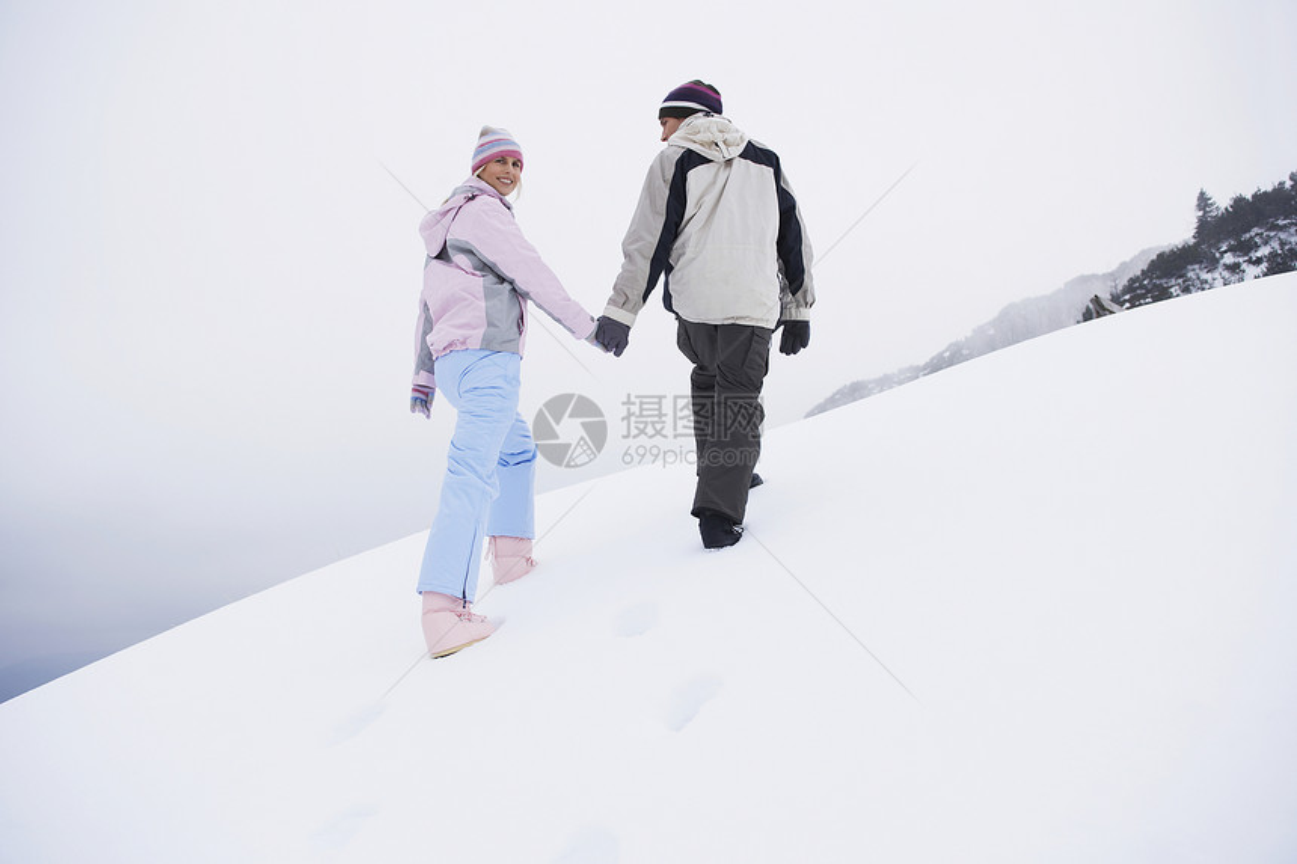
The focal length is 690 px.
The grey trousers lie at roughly 2.60 meters from the camera.
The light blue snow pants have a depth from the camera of 2.32 meters.
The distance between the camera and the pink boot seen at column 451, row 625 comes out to 2.23 meters.
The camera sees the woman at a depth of 2.36 meters.
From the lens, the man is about 2.55 meters away.
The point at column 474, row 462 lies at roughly 2.31 meters from the camera.
